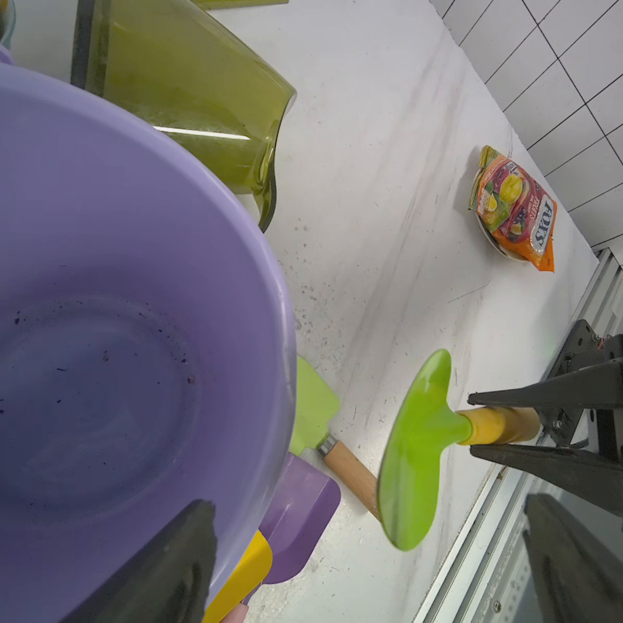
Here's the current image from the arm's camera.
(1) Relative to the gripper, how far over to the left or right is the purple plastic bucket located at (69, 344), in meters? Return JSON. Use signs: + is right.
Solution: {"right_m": -0.206}
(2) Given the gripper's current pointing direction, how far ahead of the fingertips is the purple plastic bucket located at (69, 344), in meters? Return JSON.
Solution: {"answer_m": 0.150}
